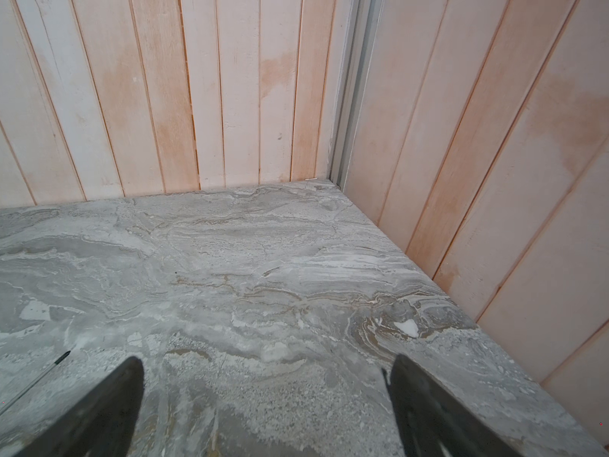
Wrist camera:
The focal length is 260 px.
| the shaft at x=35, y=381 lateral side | Left. |
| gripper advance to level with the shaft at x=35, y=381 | 6 centimeters. |
